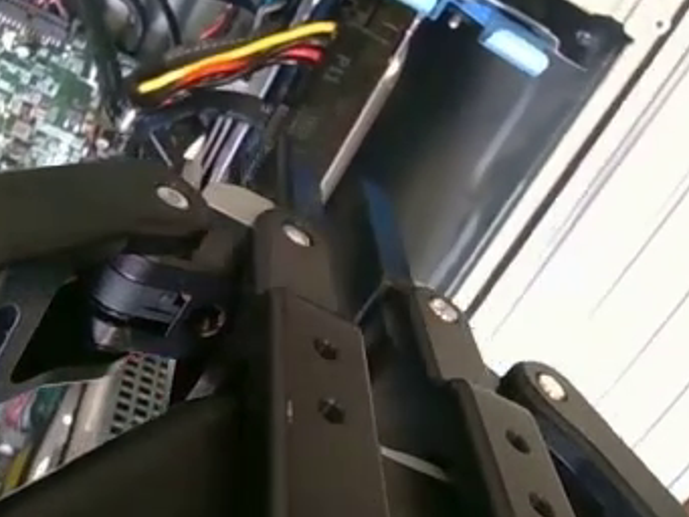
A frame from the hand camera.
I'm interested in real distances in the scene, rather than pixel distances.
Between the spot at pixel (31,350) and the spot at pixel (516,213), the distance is 14.0cm.
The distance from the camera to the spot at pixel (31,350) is 9.7cm.
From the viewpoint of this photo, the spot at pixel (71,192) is 9.7cm away.
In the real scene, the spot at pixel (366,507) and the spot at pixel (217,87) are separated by 13.6cm, point to point.
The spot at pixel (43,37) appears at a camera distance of 30.8cm.
